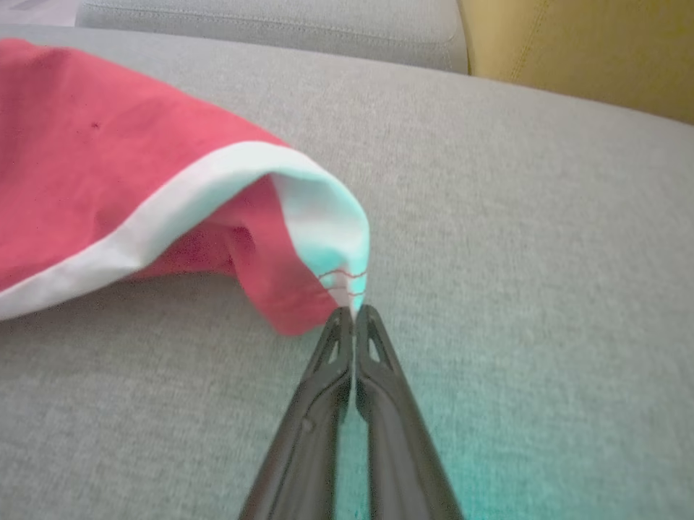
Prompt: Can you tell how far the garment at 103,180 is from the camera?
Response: Around 10.3 cm.

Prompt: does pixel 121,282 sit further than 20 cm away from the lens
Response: No.

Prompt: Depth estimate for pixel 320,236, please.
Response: Around 10.6 cm.

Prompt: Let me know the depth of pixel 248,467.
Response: Around 9.9 cm.

